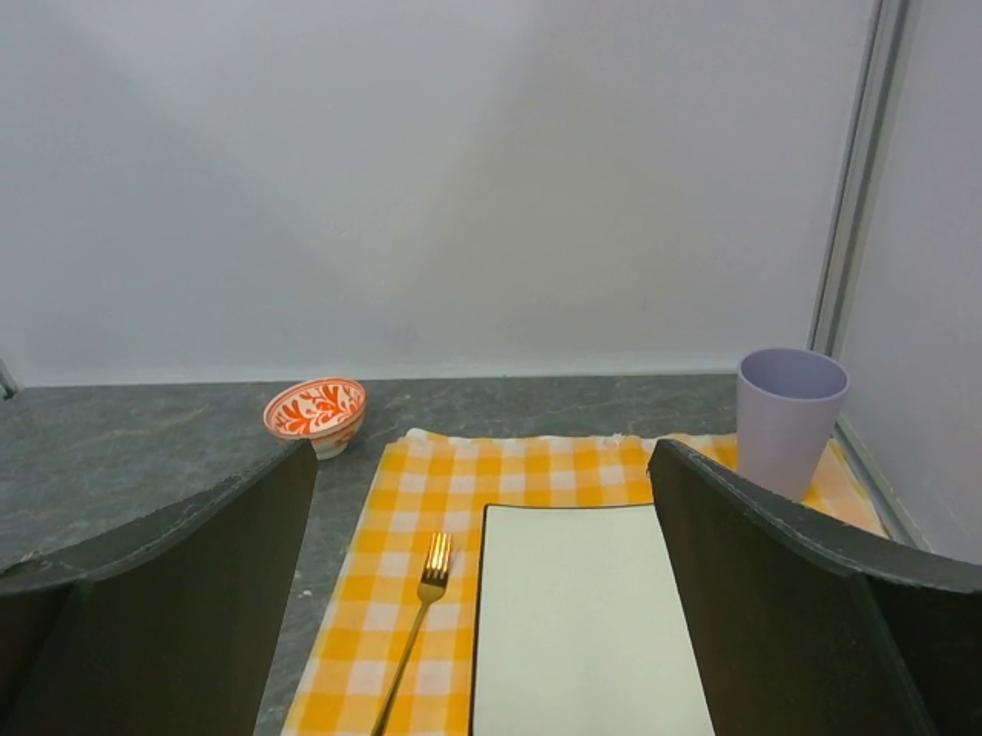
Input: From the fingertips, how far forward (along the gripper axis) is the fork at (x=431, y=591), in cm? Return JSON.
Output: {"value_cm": 10.1}
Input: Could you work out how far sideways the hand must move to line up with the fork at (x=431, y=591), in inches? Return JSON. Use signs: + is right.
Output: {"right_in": -1.7}
